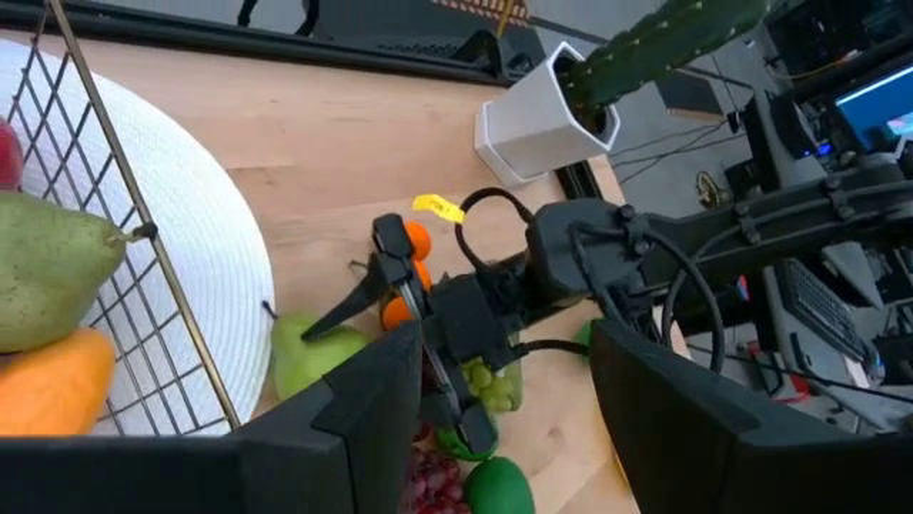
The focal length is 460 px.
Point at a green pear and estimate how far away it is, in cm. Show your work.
Position in the image: (305, 359)
Edge pixels: (273, 351), (368, 338)
Apparent span = sqrt((368 - 273)^2 + (351 - 338)^2) = 96 px
Actual span ≈ 6.8 cm
Distance = focal length * actual span / apparent span = 460 * 6.8 / 96 = 32.6 cm
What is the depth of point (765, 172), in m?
1.150
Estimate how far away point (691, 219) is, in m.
0.355
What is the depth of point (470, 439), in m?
0.325
